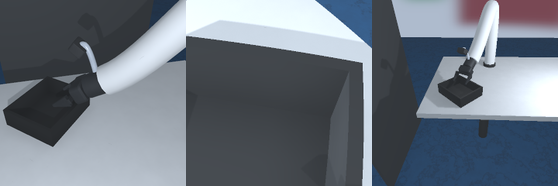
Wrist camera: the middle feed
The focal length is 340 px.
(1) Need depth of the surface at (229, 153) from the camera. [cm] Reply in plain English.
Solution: The z-distance from the camera to the surface at (229, 153) is 19.7 cm.
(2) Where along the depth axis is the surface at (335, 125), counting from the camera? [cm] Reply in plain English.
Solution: The estimated depth of the surface at (335, 125) from the camera is 19.7 cm.
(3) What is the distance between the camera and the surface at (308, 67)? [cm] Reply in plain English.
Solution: From the viewpoint of this photo, the surface at (308, 67) is 18.3 cm away.
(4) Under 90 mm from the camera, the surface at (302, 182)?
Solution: no
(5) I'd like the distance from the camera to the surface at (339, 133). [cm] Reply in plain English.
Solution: The range from the camera to the surface at (339, 133) is 17.8 cm.
